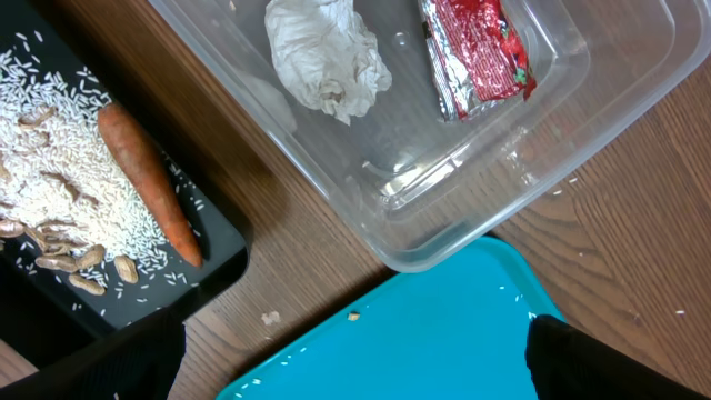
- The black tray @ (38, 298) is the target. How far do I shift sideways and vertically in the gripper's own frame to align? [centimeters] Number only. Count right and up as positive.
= (-25.2, -12.1)
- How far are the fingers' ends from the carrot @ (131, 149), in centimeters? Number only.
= 21.4
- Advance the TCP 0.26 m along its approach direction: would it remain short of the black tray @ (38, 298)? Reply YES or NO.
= NO
